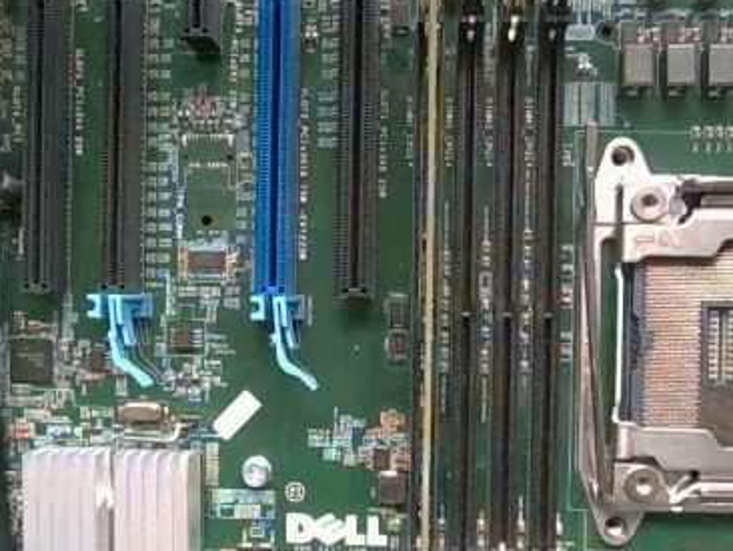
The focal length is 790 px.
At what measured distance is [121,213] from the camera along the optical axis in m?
0.202

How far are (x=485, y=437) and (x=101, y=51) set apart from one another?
0.469ft

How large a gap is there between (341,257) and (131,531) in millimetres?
87

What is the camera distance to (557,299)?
7.78 inches

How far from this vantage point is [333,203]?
207 millimetres

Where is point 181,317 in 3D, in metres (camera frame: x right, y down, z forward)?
(-0.049, 0.011, 0.208)

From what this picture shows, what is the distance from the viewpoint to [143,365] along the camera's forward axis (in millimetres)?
208

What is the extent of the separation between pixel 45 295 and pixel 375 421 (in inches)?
3.71

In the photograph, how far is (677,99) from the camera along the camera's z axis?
0.201 metres

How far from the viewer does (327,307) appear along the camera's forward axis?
0.205m

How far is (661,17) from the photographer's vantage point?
0.664 ft

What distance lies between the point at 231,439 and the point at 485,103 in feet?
0.358

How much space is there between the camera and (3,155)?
0.213 metres

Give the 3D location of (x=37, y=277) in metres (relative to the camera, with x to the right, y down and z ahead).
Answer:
(-0.085, 0.001, 0.204)

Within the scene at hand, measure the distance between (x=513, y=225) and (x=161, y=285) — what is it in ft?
0.305

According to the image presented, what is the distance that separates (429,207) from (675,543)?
0.106 meters

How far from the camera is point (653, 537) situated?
0.644 feet

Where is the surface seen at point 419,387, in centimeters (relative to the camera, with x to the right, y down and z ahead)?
(1.3, 2.9, 19.9)
